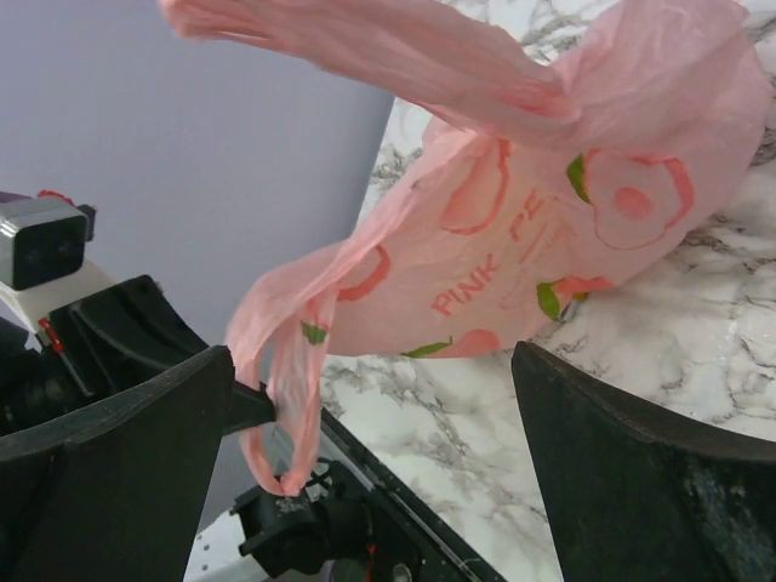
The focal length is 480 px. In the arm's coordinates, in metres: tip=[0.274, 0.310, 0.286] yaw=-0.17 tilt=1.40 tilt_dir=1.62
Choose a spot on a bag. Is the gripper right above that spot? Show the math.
Bag: at (561, 175)
Going straight down, the gripper lands at: (715, 429)
Offset right in the picture ≈ 0.005 m (measured parallel to the ground, though from here the point appears left of the landing spot)
Offset up in the picture ≈ 0.130 m
Picture right, in the arm's axes = (cos(yaw), sin(yaw)) = (cos(-0.17), sin(-0.17)) = (0.986, -0.169)
Picture up, in the arm's axes = (-sin(yaw), cos(yaw)) = (0.169, 0.986)
Move = offset right × picture right + offset up × picture up = 0.005 × (0.986, -0.169) + 0.130 × (0.169, 0.986) = (0.027, 0.127) m
Target = tip + move = (0.274, 0.310) + (0.027, 0.127) = (0.301, 0.437) m
Length of the move = √(0.027² + 0.127²) = 0.130 m
Lined up (within 0.02 m)? 0.130 ≥ 0.02, so no
